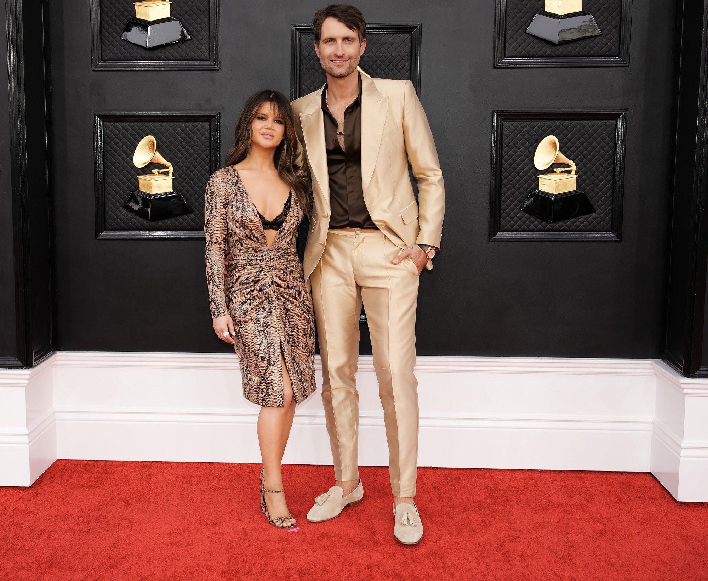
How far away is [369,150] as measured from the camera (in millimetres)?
2760

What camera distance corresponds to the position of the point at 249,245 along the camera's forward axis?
282 centimetres

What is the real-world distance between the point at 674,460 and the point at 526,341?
0.86m

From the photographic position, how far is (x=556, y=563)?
2545mm

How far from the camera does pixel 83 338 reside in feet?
11.4

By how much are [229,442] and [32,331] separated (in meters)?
1.11

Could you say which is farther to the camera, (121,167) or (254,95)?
(121,167)

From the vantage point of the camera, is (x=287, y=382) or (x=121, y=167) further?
(x=121, y=167)

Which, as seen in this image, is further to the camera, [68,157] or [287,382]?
[68,157]

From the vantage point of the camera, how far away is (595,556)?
260 centimetres

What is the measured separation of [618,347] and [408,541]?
152 centimetres

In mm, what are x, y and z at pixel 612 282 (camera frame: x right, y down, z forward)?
(1295, -42, 3344)

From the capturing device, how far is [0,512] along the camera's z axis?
2916 millimetres

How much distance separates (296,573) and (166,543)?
58 centimetres

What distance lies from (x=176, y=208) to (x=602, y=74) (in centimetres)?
220

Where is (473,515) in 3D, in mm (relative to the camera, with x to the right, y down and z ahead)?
(522, 982, 2908)

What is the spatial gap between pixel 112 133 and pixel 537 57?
7.00 ft

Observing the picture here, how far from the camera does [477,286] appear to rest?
3.37 m

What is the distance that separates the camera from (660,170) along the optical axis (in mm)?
3266

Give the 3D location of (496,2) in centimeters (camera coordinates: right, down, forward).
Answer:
(68, -137, 317)

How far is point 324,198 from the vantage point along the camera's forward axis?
2.79 metres
